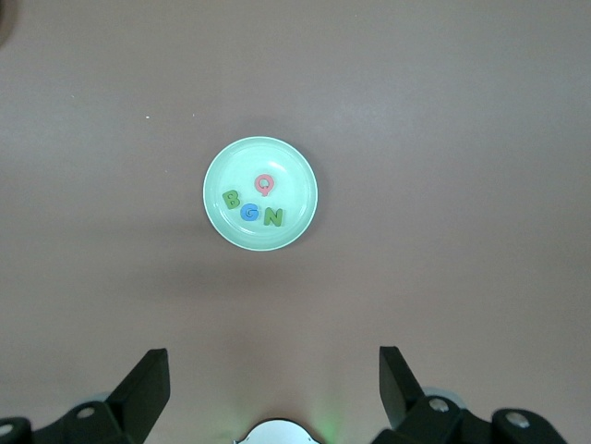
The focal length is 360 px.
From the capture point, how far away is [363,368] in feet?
2.287

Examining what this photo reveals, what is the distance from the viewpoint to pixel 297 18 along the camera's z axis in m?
0.591

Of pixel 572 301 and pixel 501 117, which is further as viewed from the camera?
pixel 572 301

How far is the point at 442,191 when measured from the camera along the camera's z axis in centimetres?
63.5

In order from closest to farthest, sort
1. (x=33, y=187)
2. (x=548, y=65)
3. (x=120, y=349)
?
(x=548, y=65) → (x=33, y=187) → (x=120, y=349)

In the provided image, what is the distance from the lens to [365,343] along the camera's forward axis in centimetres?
68.8

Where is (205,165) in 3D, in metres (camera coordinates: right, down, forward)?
(-0.164, -0.103, 0.634)

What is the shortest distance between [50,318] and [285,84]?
631 mm

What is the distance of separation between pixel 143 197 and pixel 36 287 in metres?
0.281

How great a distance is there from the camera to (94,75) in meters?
0.611

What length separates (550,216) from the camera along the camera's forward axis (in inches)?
25.18

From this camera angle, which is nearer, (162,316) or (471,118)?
(471,118)

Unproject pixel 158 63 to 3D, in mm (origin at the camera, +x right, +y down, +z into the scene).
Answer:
(-238, -273, 606)

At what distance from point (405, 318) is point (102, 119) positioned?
661mm

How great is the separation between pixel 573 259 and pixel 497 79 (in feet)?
1.176

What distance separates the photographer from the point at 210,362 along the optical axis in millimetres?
699

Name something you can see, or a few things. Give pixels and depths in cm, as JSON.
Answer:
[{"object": "green plate", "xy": [259, 192], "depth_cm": 63.8}]

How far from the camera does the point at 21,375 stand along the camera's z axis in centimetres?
71.2
